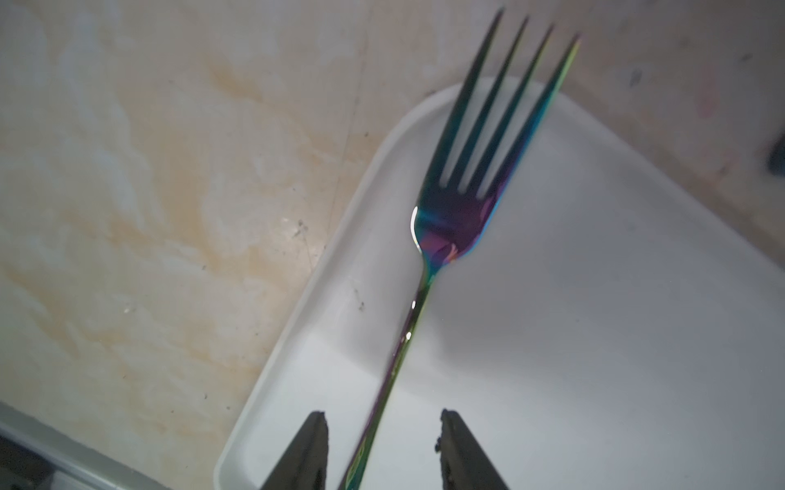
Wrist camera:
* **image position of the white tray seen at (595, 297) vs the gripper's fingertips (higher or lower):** Higher
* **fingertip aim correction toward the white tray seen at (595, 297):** Right: 0.062 m and up: 0.035 m
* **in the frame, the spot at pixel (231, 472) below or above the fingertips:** Below
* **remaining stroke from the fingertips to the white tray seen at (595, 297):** 0.012 m
